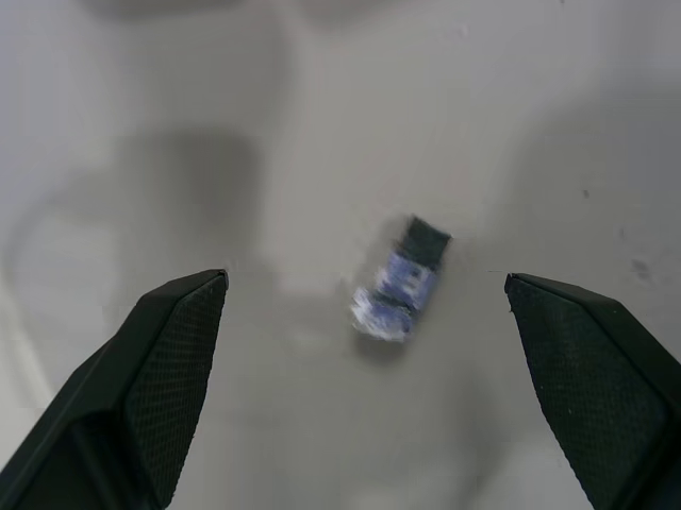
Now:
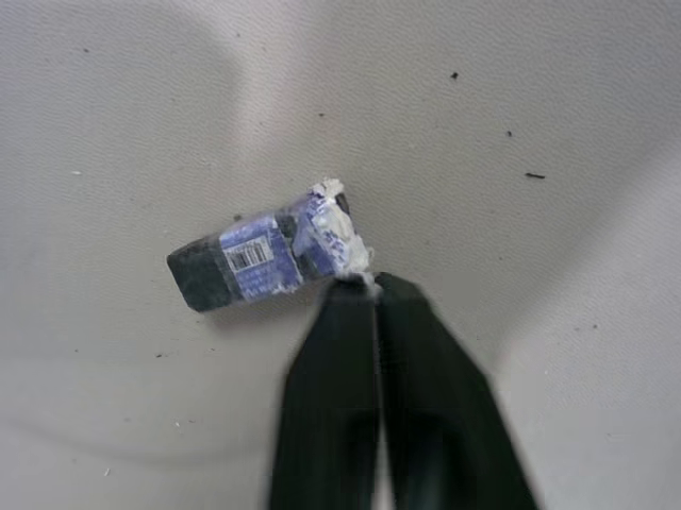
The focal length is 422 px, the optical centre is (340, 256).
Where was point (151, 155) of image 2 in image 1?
[346, 234]
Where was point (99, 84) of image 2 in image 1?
[326, 189]
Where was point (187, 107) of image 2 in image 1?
[375, 211]
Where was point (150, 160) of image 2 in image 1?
[344, 237]
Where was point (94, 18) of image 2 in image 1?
[334, 155]
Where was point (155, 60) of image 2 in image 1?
[364, 182]
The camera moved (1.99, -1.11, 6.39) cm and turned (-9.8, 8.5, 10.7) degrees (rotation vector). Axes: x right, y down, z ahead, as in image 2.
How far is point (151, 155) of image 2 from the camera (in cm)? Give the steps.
Same point in image 1: (346, 234)
Lens distortion: small
Without the rotation = (346, 234) rotated by (9.8, -8.5, -10.7) degrees = (271, 165)
Parallax in x = 271 − 151 = 120 px
Pixels from centre = 271 − 340 = -69 px
Depth = (focal length × move right − pixels from centre × move ahead) / parallax = (422 × 1.99 − (-69) × 6.39) / 120 = (839.78 − (-440.91)) / 120 = 1280.69 / 120 = 10.7 cm
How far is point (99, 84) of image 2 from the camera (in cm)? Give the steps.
Same point in image 1: (326, 189)
Lens distortion: small
Without the rotation = (326, 189) rotated by (9.8, -8.5, -10.7) degrees = (241, 121)
Parallax in x = 241 − 99 = 142 px
Pixels from centre = 241 − 340 = -99 px
Depth = (focal length × move right − pixels from centre × move ahead) / parallax = (422 × 1.99 − (-99) × 6.39) / 142 = (839.78 − (-632.61)) / 142 = 1472.39 / 142 = 10.4 cm
